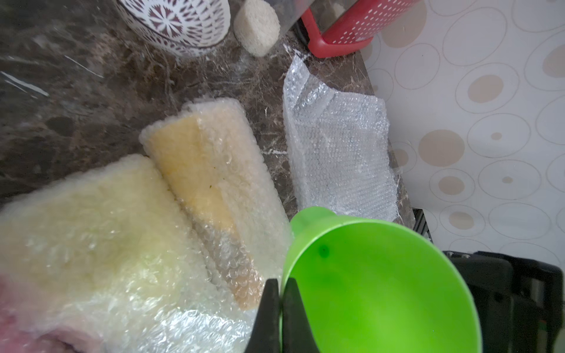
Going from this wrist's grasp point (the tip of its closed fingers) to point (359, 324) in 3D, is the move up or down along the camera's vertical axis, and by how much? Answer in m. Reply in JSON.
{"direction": "down", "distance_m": 0.034}

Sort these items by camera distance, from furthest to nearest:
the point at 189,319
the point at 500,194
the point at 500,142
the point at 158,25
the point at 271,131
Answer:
1. the point at 500,194
2. the point at 500,142
3. the point at 271,131
4. the point at 158,25
5. the point at 189,319

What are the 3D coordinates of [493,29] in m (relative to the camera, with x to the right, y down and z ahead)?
(0.457, -0.294, 0.422)

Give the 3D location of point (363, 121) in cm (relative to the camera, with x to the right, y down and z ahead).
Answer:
(20.1, -12.1, 47.2)

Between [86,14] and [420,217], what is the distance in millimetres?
841

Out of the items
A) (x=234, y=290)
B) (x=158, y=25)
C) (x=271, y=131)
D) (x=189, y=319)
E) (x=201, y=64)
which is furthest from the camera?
(x=271, y=131)

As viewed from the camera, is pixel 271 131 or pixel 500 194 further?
pixel 500 194

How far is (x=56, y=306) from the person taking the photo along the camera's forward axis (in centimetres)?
9.6

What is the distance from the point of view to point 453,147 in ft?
1.80

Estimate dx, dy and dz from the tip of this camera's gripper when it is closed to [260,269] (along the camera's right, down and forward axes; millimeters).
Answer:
(-17, 23, 72)

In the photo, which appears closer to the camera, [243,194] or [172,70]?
[243,194]

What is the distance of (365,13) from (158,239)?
40.5 cm

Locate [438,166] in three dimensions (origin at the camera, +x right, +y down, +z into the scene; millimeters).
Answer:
(471, -28, 588)

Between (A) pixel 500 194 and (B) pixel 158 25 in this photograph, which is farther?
(A) pixel 500 194

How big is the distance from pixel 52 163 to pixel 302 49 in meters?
0.39

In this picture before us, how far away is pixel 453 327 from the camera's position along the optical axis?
3.50 inches

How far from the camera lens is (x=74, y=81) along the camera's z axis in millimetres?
176

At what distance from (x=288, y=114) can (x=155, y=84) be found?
187 mm

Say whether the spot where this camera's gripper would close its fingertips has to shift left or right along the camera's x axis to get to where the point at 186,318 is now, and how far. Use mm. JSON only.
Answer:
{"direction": "left", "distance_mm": 62}

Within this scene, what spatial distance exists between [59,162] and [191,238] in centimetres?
12.7

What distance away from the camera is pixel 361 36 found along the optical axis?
421 millimetres

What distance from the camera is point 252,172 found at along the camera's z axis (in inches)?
7.08

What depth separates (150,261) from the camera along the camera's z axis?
124mm

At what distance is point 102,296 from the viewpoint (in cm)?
10.5

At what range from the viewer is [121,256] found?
11.3 centimetres

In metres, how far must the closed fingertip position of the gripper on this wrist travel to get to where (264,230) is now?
0.09

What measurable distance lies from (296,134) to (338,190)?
0.458 ft
